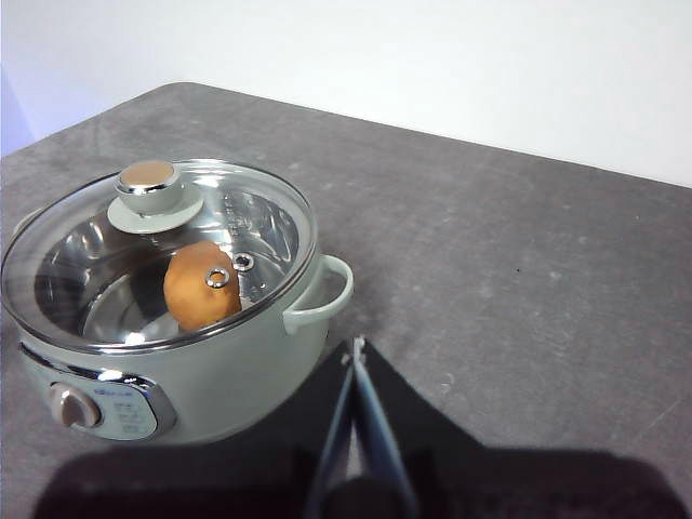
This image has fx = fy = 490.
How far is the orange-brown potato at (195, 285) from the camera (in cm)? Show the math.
True size ≈ 6.1 cm
Endpoints: (164, 298), (235, 270)
Size in the image = √((235 - 164)² + (298 - 270)²) = 76 px
Distance from the camera = focal length · true size / size in the image = 490 · 6.1 / 76 = 39.3 cm
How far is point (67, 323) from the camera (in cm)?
39.3
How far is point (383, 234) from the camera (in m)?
0.621
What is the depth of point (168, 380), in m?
0.325
